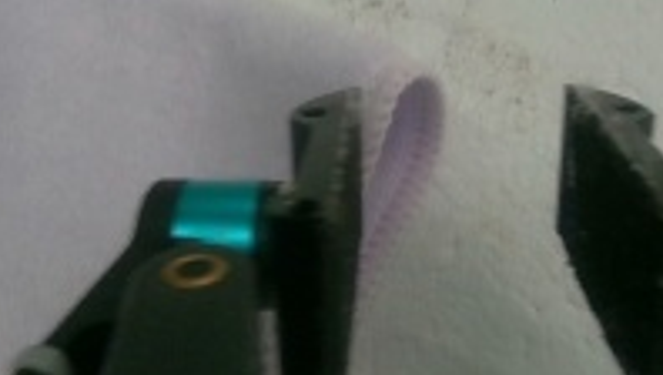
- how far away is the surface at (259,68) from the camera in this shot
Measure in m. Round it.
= 0.14
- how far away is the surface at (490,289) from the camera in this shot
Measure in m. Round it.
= 0.13
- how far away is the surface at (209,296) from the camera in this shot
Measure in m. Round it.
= 0.07
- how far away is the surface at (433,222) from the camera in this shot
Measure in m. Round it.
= 0.13
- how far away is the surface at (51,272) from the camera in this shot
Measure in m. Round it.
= 0.12
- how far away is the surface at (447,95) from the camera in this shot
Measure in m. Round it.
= 0.15
